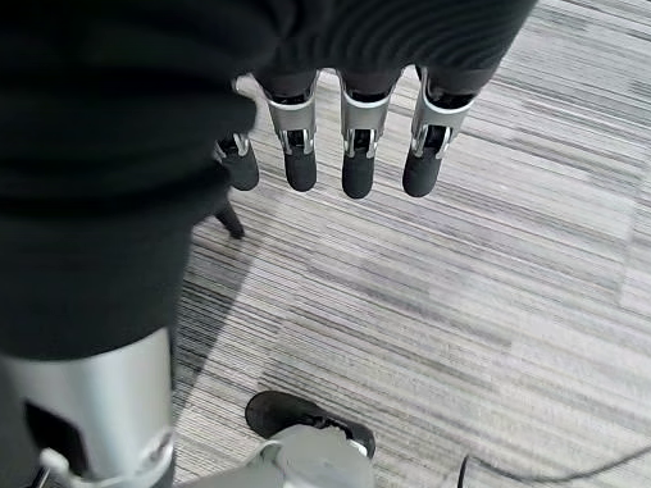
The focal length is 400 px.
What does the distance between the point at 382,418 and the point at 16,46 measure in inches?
23.44

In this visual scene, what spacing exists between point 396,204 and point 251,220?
24.4cm

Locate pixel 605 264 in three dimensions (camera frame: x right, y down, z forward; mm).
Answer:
(441, 33, 640)

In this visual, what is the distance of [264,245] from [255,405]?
25.0 cm

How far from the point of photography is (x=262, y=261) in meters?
0.654

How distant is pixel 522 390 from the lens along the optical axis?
1.875 feet

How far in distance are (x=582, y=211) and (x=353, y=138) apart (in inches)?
25.69

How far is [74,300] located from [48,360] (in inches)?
0.54

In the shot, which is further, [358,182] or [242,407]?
[242,407]

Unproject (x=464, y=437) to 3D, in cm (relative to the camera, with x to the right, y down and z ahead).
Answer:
(19.6, 27.3, 55.0)

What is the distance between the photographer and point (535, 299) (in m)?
0.622

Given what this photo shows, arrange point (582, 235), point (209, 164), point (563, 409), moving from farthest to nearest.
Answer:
1. point (582, 235)
2. point (563, 409)
3. point (209, 164)

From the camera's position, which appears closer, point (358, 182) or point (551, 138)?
point (358, 182)

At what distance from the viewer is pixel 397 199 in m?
0.691

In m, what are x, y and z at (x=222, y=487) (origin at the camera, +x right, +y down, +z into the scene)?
(-0.041, 0.097, 0.154)

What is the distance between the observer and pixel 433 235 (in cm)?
66.5

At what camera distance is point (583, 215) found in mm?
672

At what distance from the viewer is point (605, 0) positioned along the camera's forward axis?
0.839m

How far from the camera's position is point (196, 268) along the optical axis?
0.651 metres

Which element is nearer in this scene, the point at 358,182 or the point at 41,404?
the point at 41,404

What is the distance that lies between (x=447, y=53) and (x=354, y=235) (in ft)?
1.923

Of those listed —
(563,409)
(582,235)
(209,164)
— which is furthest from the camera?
(582,235)

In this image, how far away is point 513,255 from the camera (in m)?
0.649
